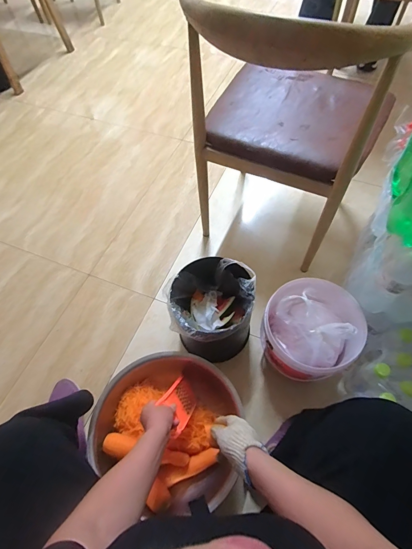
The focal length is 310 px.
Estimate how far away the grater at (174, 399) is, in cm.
76.9
